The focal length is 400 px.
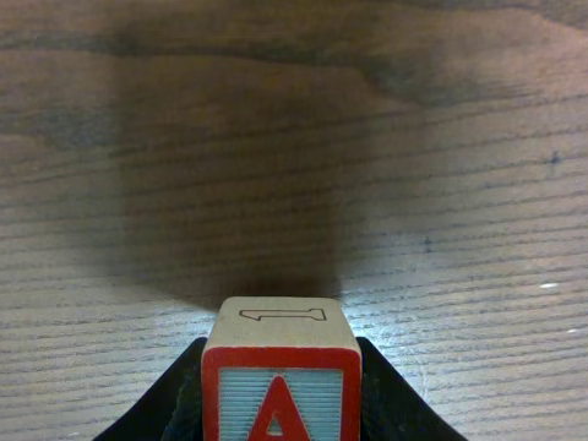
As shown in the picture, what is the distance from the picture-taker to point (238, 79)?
94 millimetres

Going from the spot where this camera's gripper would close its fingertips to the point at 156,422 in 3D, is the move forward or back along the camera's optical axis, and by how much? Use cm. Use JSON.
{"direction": "back", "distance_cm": 3.3}

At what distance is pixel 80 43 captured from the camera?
89 millimetres

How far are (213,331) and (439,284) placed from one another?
2.61 inches

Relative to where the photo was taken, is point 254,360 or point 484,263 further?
point 484,263

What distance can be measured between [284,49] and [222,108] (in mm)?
20

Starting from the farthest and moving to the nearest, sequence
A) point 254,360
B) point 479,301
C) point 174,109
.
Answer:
point 479,301
point 174,109
point 254,360

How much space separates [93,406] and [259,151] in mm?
89

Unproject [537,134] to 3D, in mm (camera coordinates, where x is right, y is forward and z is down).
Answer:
(62, 104, -22)

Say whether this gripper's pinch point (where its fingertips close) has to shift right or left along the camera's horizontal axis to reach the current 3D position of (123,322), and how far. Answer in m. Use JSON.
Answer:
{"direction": "left", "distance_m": 0.042}

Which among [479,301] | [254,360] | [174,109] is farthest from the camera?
[479,301]

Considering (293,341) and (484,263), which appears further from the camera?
(484,263)

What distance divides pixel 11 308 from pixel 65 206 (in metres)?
0.034

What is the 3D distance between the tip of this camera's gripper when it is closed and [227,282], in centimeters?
2.4

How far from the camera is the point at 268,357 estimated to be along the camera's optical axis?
0.230ft

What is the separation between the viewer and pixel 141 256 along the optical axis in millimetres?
103

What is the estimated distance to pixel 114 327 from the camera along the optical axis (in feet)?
0.353

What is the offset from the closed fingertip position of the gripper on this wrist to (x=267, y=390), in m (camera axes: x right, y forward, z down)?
(0.001, -0.025, -0.004)

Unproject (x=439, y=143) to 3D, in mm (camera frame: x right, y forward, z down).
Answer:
(36, 102, -19)

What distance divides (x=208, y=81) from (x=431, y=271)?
0.077 meters

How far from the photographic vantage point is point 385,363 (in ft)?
0.267

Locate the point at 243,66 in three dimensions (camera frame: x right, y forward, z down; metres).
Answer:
(-0.012, 0.093, -0.036)

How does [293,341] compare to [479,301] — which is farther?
[479,301]

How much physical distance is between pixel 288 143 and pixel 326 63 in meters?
0.021

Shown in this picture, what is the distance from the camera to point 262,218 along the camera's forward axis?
10.3 cm

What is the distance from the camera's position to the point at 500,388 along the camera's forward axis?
0.405 ft

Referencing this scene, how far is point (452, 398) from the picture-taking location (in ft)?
0.404
